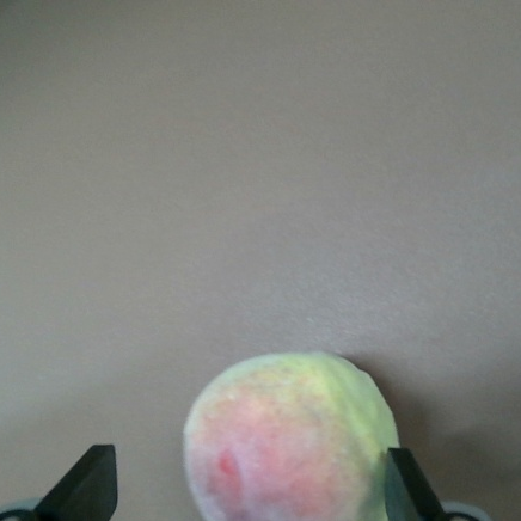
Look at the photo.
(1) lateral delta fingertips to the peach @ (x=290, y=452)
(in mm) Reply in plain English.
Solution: I need to move sideways to line up with the peach @ (x=290, y=452), and the move is 12 millimetres to the right.
